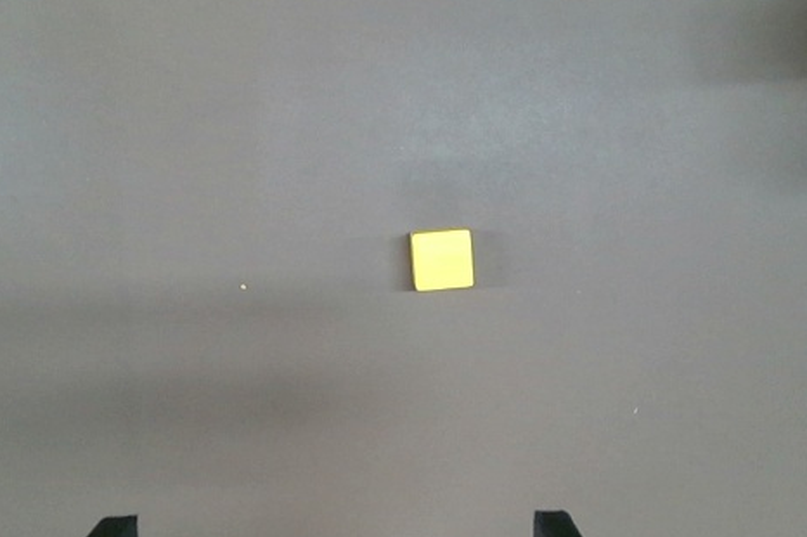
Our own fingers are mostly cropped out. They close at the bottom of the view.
The distance separating the yellow block from the fingertips is 428 millimeters.
